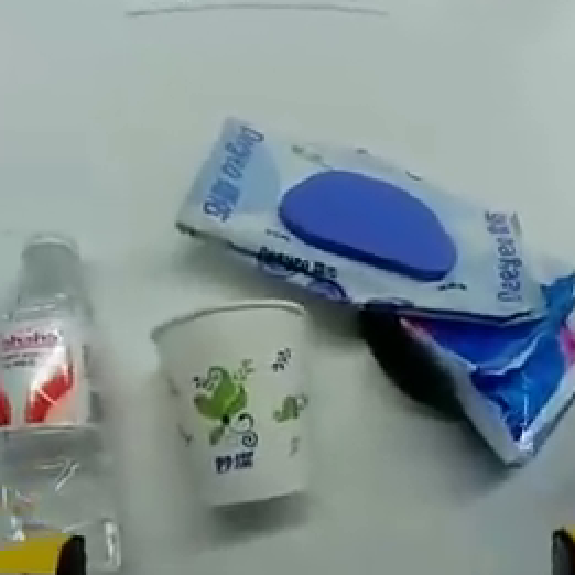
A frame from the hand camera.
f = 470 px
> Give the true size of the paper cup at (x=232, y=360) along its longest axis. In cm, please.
8.0 cm
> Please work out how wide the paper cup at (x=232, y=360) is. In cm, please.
5.6 cm
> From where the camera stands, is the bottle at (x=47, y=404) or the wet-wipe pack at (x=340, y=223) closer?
the bottle
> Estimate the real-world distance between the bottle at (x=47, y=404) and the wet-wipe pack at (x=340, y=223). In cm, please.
18.3 cm
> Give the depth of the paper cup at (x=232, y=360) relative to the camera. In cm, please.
18.4 cm
